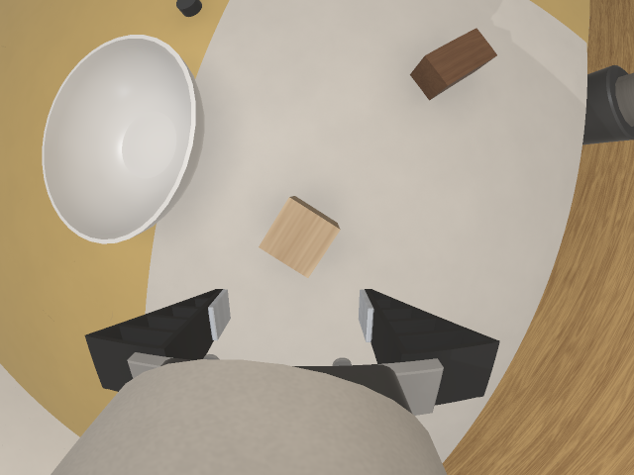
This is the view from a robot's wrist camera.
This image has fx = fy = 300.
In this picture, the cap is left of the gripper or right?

Left

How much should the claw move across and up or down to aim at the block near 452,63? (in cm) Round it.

11 centimeters to the right, then 15 centimeters up

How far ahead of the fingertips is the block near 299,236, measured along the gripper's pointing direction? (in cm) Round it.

~5 centimeters

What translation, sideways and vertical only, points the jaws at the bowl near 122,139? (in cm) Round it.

16 centimeters to the left, then 11 centimeters up

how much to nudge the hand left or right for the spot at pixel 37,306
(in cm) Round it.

35 centimeters to the left

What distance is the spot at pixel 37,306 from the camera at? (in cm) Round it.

~25 centimeters

